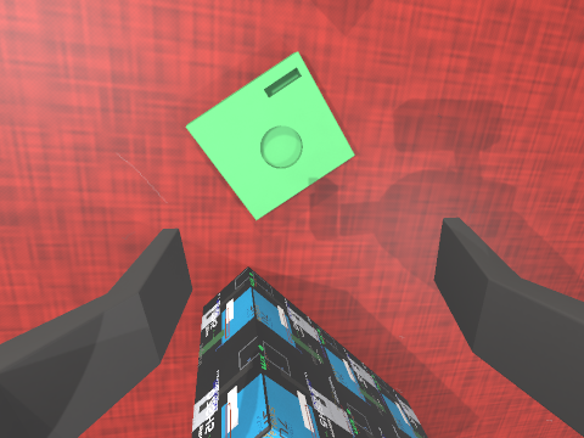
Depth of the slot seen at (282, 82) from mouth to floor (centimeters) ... 1
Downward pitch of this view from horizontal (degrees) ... 67
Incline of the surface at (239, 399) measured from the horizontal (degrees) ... 90
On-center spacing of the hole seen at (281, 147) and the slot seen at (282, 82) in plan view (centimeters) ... 4
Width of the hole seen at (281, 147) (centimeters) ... 3
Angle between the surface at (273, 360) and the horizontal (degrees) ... 90
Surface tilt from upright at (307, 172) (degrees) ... 90
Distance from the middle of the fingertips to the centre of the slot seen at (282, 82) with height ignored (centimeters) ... 5
